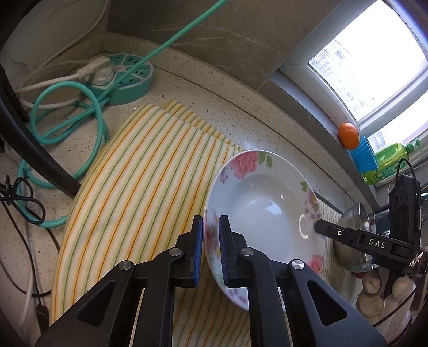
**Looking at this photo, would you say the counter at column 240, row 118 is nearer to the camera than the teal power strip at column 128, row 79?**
No

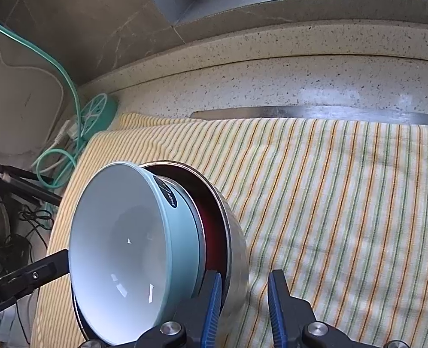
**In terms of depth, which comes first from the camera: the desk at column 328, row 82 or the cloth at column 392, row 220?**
The cloth

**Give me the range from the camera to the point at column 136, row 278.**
Around 16.8 cm

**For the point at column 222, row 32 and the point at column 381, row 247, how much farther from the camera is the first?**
Around 19.7 cm

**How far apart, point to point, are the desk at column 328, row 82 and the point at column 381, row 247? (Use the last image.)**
Around 20.7 cm

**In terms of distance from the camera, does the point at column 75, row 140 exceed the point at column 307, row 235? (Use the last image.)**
Yes

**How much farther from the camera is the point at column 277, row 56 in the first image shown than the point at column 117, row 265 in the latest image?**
3.7 cm

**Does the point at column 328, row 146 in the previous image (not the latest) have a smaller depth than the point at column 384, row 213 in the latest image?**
No

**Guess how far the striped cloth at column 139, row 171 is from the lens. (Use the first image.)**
Around 14.0 cm

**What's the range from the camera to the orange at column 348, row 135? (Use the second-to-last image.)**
Around 29.6 cm

